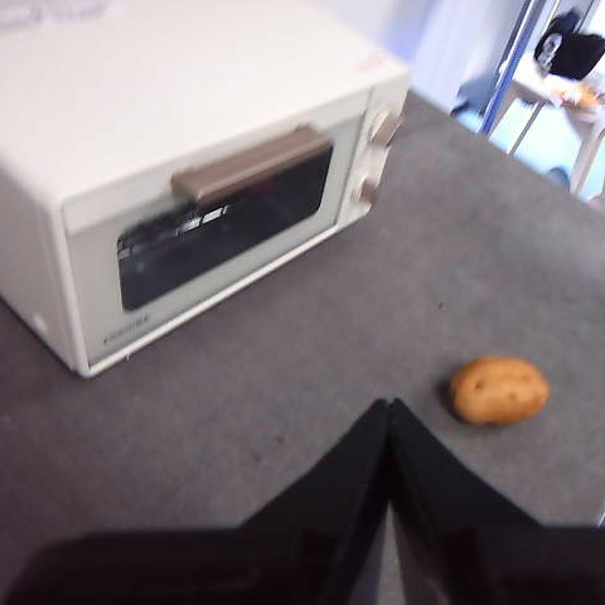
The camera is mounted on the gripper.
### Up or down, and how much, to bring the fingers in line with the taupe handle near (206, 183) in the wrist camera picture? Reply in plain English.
In the wrist view, the vertical jog that puts the tool tip in line with the taupe handle is 12 mm up.

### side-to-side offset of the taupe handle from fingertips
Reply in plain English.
With respect to the gripper tips, the lateral displacement of the taupe handle is 123 mm to the left.

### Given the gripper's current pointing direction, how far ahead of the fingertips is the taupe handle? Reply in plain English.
The fingertips would come level with the taupe handle after a forward move of 284 mm.

